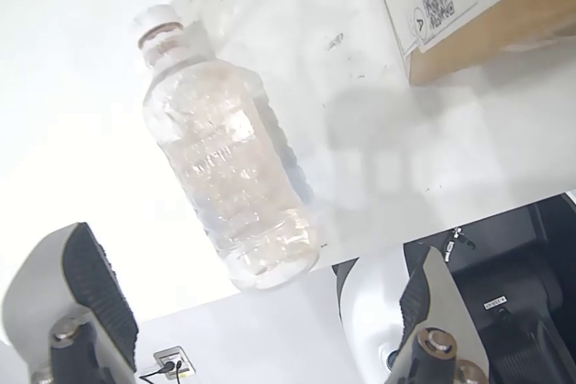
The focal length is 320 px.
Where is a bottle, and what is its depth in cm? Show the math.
Pixel: (202, 114)
Edges: (151, 7), (298, 274)
Size in the image = sqrt((298 - 151)^2 + (274 - 7)^2) = 305 px
Physical size: about 18.2 cm
Depth = focal length * physical size / size in the image = 320 * 18.2 / 305 = 19.1 cm
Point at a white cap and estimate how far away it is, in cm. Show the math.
Pixel: (154, 17)
Edges: (131, 33), (176, 12)
Size in the image = sqrt((176 - 131)^2 + (33 - 12)^2) = 50 px
Physical size: about 2.9 cm
Depth = focal length * physical size / size in the image = 320 * 2.9 / 50 = 18.6 cm
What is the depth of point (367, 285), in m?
0.579
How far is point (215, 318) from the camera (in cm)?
102.3
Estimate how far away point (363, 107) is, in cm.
21.5
